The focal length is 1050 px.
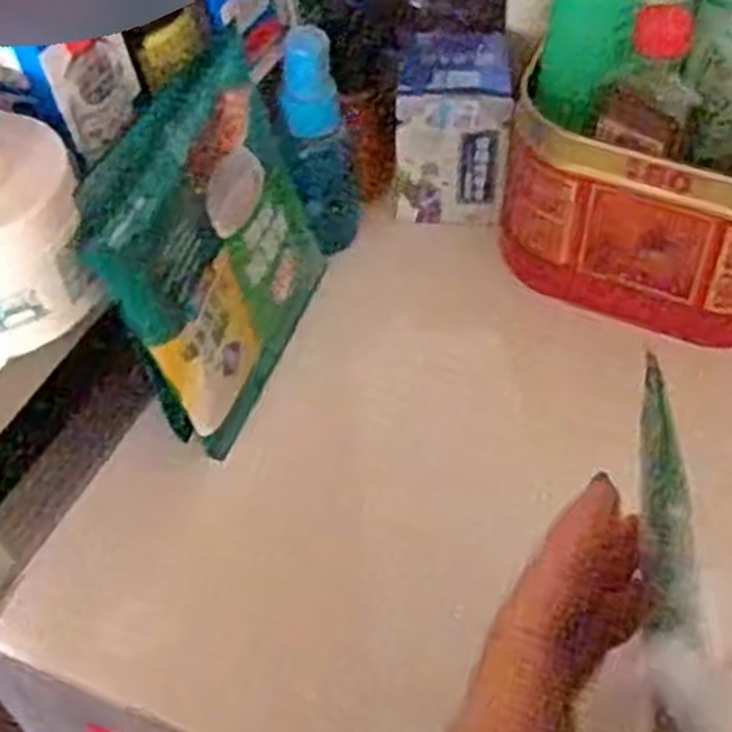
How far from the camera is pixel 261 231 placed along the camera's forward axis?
454 mm

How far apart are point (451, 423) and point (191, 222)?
257mm

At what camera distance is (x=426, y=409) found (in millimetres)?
620

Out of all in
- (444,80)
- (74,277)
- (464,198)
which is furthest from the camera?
(464,198)

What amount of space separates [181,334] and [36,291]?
6.7cm

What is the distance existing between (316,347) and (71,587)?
6.94 inches

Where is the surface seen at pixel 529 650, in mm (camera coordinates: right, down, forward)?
(42, 72, 275)

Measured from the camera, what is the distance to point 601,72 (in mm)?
428

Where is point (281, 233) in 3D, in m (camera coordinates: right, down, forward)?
(-0.038, -0.060, 0.468)

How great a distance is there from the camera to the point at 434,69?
0.471m

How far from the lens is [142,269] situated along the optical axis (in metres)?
0.388

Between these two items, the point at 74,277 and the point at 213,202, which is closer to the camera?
the point at 74,277

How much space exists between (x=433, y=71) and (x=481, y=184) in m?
0.066

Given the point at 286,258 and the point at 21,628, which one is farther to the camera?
the point at 21,628

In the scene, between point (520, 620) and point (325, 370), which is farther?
point (325, 370)

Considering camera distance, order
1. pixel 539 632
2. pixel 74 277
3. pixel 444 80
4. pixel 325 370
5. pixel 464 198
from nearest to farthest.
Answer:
pixel 539 632 < pixel 74 277 < pixel 444 80 < pixel 464 198 < pixel 325 370

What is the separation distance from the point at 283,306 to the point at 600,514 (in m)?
0.227

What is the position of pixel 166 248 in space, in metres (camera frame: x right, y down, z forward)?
(-0.075, -0.045, 0.396)

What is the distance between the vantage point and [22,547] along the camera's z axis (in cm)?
42.2

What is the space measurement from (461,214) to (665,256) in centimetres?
11.5

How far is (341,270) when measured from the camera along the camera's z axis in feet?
1.979

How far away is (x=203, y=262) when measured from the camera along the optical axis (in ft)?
1.374

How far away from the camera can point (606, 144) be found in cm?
43.0
